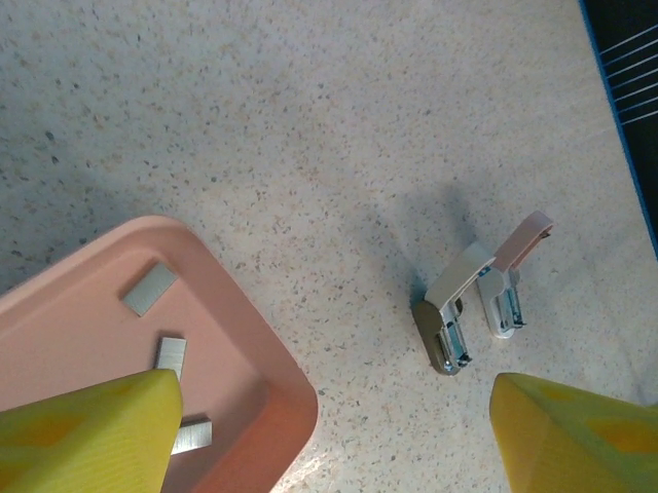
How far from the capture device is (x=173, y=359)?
0.196 meters

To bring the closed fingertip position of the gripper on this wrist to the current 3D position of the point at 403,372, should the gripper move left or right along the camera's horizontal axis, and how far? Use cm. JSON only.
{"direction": "right", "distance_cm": 5.2}

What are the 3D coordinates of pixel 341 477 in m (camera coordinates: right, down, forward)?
(0.008, 0.142, 0.244)

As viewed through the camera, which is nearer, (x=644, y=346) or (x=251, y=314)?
(x=251, y=314)

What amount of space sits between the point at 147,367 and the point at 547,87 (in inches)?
20.02

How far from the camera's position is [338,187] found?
27.8 cm

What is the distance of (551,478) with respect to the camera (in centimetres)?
6.9

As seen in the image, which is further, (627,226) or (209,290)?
(627,226)

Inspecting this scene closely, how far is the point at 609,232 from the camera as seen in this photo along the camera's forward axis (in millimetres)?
502

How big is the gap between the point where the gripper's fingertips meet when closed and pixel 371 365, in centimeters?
18.4

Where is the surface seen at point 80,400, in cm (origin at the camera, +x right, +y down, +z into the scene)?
(-4.6, 2.9, 7.3)

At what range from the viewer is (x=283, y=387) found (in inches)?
8.30

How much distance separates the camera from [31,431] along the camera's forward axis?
67mm

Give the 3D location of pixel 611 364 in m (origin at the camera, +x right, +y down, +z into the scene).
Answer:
(0.322, 0.135, 0.452)

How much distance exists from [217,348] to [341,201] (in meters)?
0.127

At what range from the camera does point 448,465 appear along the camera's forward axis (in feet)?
0.962

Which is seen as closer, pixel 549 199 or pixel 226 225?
pixel 226 225

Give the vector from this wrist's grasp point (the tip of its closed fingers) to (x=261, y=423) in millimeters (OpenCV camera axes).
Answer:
(-38, 62, 123)

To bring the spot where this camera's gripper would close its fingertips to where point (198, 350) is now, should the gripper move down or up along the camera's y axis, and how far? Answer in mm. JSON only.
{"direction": "down", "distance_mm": 21}

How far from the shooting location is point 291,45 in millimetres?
274

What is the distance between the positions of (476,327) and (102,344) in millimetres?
274

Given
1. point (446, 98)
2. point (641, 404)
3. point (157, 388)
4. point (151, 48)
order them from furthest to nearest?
point (641, 404) > point (446, 98) > point (151, 48) > point (157, 388)

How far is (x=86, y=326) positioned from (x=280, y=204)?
12.3 cm

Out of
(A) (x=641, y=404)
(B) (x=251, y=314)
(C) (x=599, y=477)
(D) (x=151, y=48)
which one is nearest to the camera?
(C) (x=599, y=477)

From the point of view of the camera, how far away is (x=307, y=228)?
25.9 centimetres

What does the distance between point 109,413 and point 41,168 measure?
16.4 centimetres

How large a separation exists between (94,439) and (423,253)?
27.6cm
